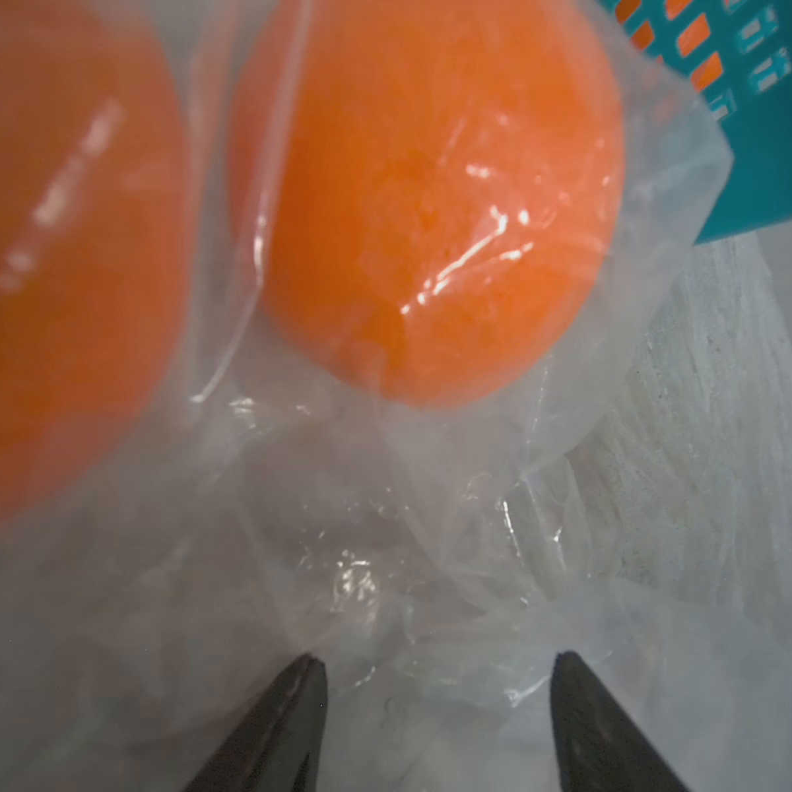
In the wrist camera image, the vertical offset of the teal basket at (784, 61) from the gripper's pointing line is 11.2 cm up.
The range from the camera to the teal basket is 11.5 cm.
The teal basket lies to the gripper's right.
